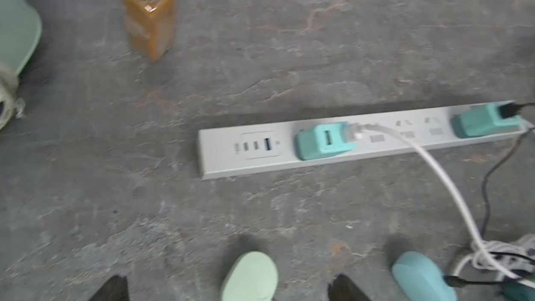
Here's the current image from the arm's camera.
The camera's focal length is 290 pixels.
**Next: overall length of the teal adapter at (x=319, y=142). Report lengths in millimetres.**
Approximately 46 millimeters.

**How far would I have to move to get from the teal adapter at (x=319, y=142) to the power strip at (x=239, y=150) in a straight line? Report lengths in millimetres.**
Roughly 78 millimeters.

